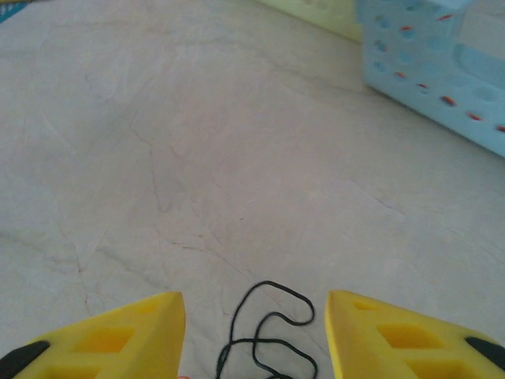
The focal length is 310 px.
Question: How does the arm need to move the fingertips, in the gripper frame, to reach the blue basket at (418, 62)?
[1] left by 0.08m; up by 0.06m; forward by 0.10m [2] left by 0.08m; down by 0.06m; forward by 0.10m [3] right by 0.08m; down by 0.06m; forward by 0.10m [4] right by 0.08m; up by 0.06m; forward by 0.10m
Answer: [4]

